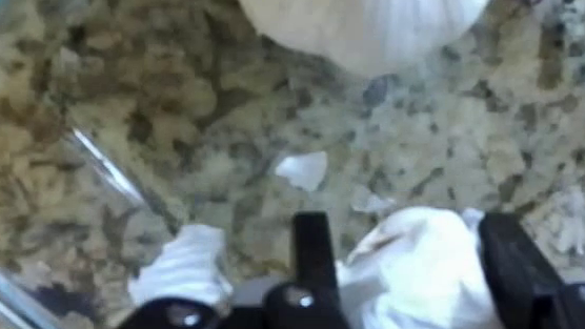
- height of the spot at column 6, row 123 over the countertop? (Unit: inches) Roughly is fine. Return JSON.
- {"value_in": 0}
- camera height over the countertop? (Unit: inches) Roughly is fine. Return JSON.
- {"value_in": 8}
